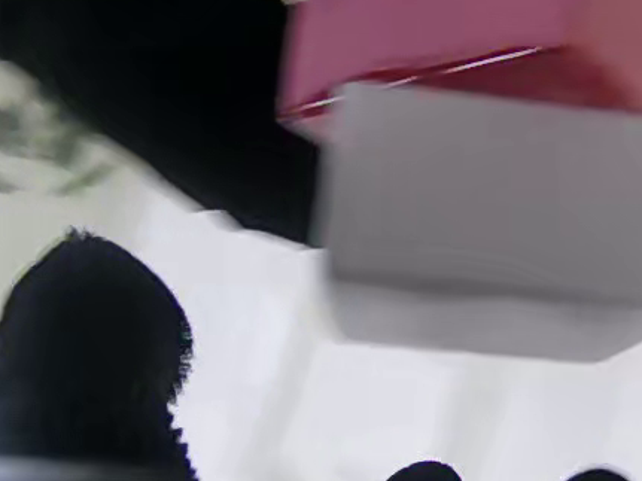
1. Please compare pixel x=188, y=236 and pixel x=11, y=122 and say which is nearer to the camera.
pixel x=188, y=236
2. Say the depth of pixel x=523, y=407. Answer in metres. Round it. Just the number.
0.53
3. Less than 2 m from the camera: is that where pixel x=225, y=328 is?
Yes
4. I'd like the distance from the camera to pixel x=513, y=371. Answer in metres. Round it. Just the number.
0.54
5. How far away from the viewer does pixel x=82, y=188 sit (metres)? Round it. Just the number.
1.10
